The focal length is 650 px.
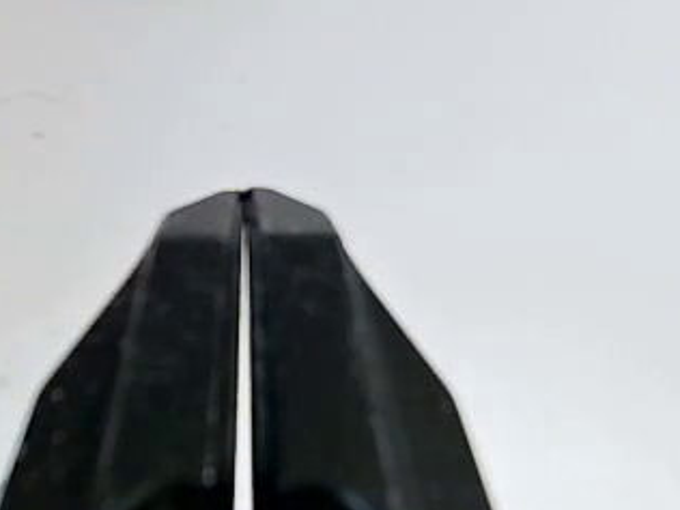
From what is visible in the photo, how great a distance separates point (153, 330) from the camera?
0.067 meters

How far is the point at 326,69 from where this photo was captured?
208 mm

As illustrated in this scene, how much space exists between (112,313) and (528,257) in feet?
0.456

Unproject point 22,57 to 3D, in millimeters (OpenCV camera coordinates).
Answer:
(-93, -58, 176)

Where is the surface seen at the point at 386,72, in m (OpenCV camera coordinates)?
(0.015, -0.060, 0.216)

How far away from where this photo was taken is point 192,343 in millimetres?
66

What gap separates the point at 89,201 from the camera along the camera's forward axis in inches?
6.14

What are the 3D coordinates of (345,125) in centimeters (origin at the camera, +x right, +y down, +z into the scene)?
(0.2, -3.9, 19.6)

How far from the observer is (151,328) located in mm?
67

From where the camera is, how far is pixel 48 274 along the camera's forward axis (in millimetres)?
142

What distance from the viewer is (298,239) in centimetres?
7.9

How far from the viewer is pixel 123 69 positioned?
0.183 metres

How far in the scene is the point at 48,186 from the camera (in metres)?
0.155
